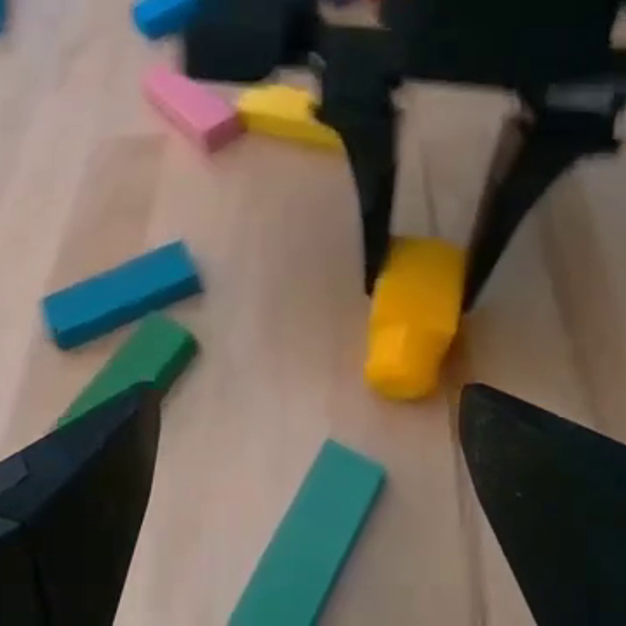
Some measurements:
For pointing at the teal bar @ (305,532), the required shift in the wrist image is down.
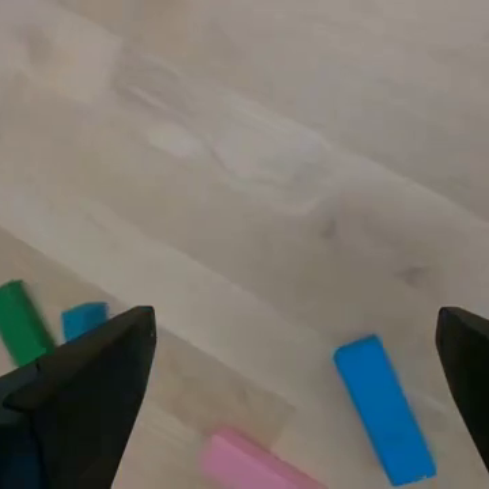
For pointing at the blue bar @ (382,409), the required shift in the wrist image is down.
